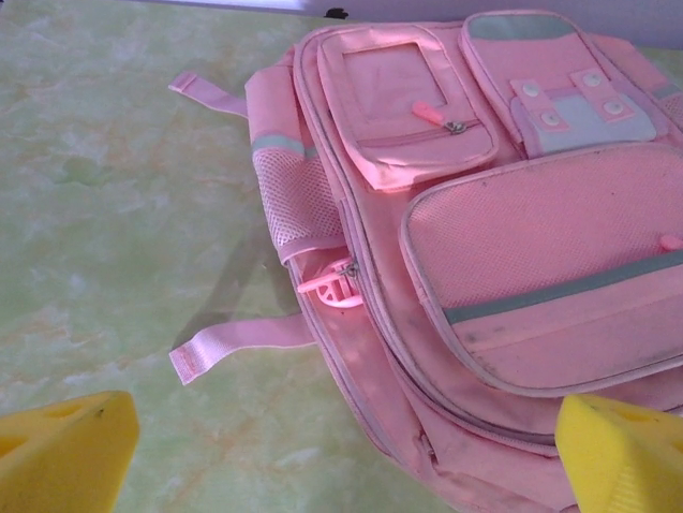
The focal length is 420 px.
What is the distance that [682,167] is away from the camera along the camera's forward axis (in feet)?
0.938

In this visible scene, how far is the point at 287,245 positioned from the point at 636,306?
20.9 centimetres

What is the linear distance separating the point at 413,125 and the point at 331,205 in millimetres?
90

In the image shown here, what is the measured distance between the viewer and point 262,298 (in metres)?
0.323

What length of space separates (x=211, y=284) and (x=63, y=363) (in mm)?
111

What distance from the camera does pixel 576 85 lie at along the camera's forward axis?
335 millimetres

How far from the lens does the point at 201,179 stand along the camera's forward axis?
35.8 cm

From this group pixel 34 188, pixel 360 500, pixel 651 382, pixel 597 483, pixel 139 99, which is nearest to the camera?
pixel 597 483

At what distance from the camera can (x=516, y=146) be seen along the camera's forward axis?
313 mm

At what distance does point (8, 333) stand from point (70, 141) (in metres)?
0.167

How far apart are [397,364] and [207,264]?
173mm

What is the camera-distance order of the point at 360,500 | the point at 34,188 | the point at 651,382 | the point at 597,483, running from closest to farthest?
the point at 597,483 < the point at 651,382 < the point at 360,500 < the point at 34,188

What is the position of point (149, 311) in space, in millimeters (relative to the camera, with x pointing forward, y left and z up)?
(308, 141, -41)

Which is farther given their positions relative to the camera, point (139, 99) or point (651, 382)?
point (139, 99)

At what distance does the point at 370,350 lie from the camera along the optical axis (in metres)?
0.260

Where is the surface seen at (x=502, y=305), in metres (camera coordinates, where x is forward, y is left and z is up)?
(0.240, -0.092, -0.028)

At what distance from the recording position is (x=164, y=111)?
15.04 inches

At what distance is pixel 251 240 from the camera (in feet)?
1.119

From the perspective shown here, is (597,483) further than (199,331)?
No

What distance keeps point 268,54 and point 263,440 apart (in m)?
0.360

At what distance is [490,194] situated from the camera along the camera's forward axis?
10.84 inches

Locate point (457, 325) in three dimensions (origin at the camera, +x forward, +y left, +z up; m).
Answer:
(0.232, -0.064, -0.038)

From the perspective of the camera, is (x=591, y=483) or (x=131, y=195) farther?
(x=131, y=195)
